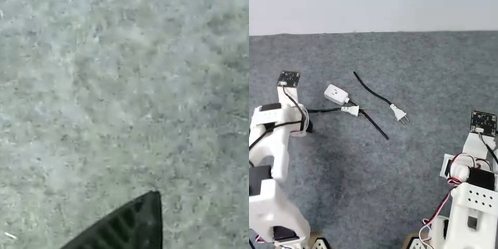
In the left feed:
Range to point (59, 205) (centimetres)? 18.0 cm
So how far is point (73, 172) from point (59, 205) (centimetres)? 1.3 cm
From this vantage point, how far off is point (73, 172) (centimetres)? 17.9 cm
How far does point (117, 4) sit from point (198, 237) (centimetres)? 8.9 cm
